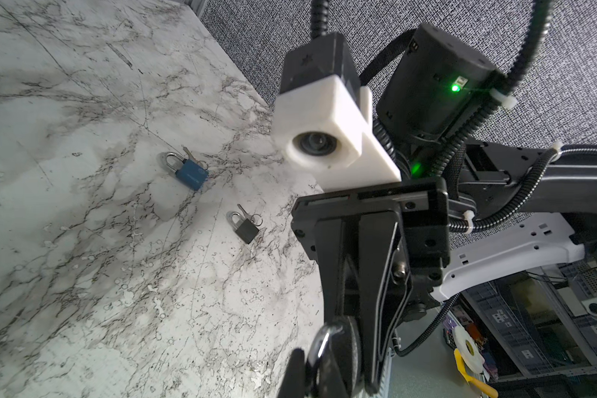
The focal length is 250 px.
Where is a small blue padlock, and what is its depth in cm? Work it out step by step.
Pixel: (192, 173)
Opposite edges: (167, 152), (204, 180)
Apparent size = √((204 - 167)² + (180 - 152)²) = 46 px
True size ≈ 6.6 cm
Depth = focal length × true size / apparent size = 250 × 6.6 / 46 = 35.9 cm
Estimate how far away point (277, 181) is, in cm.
52.5
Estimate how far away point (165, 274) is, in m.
0.290
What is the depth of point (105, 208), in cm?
27.9
